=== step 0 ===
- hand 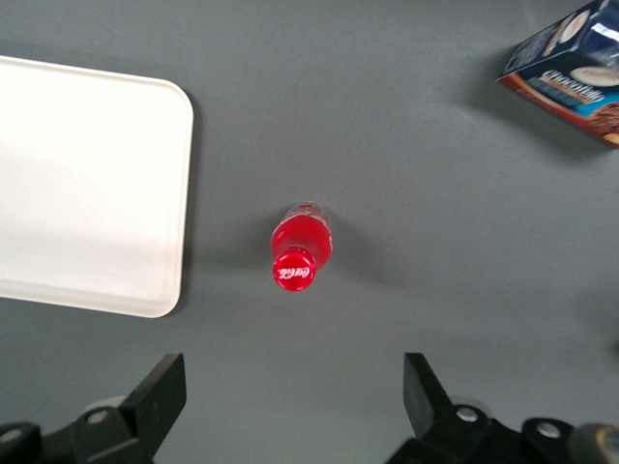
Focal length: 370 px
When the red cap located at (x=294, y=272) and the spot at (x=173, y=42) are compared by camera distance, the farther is the spot at (x=173, y=42).
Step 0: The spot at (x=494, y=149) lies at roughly 41 cm from the camera.
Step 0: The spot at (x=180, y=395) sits 14 cm from the camera.
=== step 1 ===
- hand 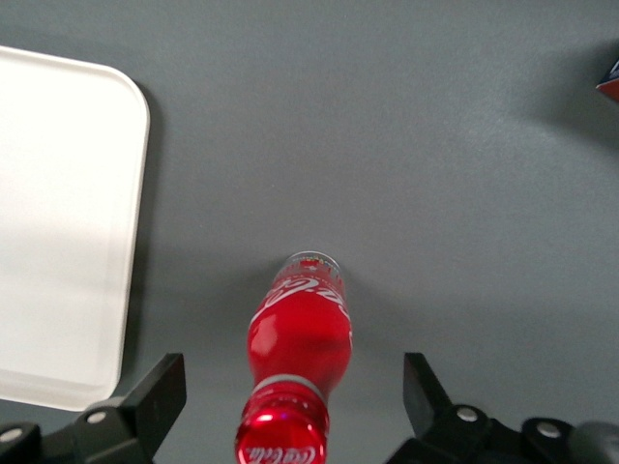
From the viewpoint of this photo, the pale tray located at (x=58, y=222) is 29 cm away.
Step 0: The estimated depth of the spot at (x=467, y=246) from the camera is 43 cm.
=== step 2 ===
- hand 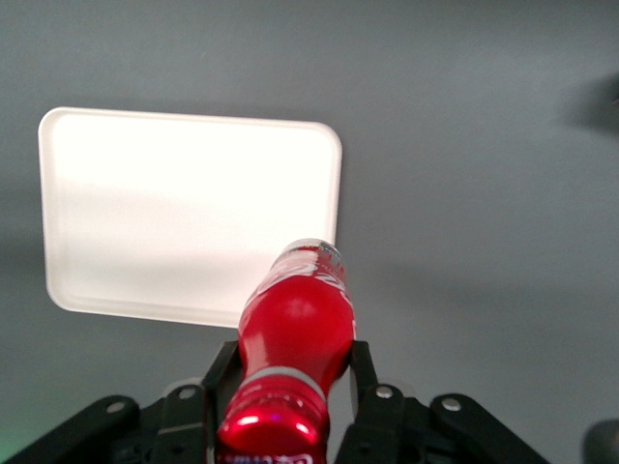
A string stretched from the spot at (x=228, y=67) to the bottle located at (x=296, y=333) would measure 40 cm.
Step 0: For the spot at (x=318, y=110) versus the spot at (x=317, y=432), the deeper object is the spot at (x=317, y=432).
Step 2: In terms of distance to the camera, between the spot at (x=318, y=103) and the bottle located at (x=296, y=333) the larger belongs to the spot at (x=318, y=103).
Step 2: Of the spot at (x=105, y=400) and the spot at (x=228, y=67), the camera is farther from the spot at (x=228, y=67).
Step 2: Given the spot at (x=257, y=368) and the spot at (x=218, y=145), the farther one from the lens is the spot at (x=218, y=145).
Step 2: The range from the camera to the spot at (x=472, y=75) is 44 cm.
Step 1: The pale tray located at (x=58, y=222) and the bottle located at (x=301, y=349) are 24 cm apart.
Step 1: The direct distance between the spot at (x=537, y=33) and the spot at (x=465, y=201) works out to 13 cm.
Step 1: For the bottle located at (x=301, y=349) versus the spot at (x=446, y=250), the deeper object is the spot at (x=446, y=250).
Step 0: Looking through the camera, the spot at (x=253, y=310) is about 45 cm away.
